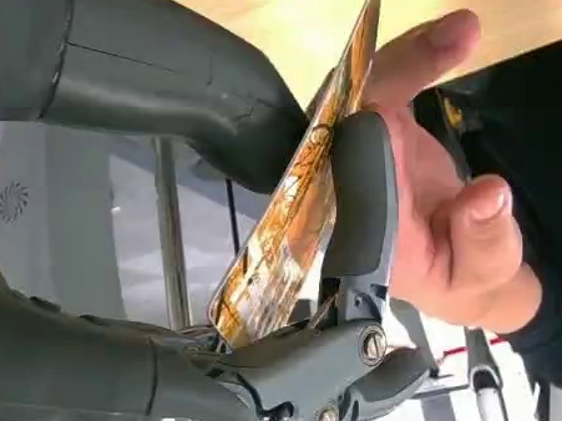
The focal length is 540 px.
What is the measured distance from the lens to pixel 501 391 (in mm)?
1643

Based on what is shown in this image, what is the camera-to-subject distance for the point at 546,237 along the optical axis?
2.319ft

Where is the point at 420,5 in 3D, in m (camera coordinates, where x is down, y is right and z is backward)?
(-0.172, 0.118, -0.452)

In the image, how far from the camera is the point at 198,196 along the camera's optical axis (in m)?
2.735

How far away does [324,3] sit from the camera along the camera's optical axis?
436 millimetres

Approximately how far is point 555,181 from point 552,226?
0.062 meters

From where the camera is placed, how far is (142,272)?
3.750 meters

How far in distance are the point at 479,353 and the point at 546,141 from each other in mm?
1149

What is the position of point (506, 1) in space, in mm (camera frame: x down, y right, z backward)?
(-182, 197, -463)

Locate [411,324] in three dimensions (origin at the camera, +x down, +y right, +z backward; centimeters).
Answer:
(71.0, 81.7, -328.8)

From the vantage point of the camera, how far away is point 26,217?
122.8 cm

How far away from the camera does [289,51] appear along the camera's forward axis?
19.25 inches

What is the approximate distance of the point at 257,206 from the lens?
2.950 meters

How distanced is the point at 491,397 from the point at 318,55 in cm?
149.2

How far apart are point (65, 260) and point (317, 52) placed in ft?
2.901

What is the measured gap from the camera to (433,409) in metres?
4.279
